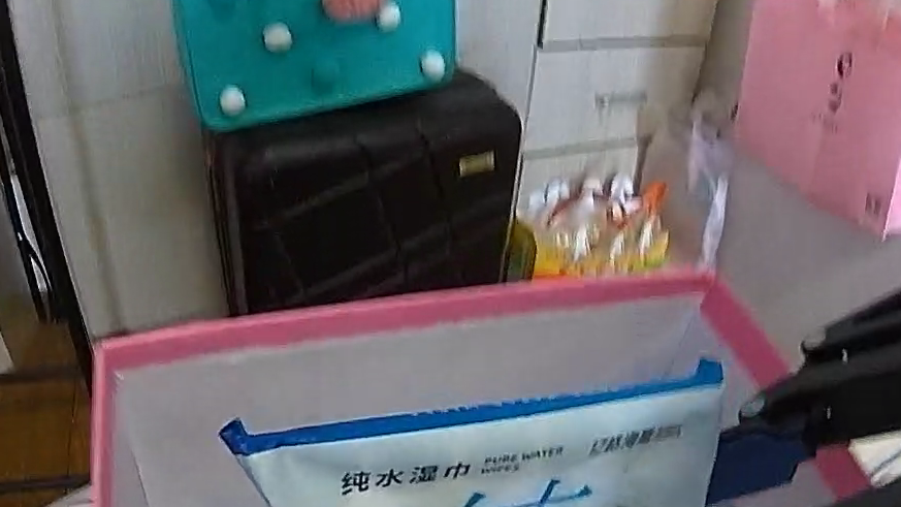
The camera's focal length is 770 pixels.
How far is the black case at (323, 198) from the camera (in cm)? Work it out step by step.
True size ≈ 35.7 cm
Edge pixels: (215, 213), (516, 172)
Size in pixels = √((516 - 215)² + (213 - 172)²) = 304 px
Distance = focal length · true size / size in pixels = 770 · 35.7 / 304 = 90.4 cm
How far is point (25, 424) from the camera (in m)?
1.158
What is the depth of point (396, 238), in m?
0.890
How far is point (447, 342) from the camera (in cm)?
24.0
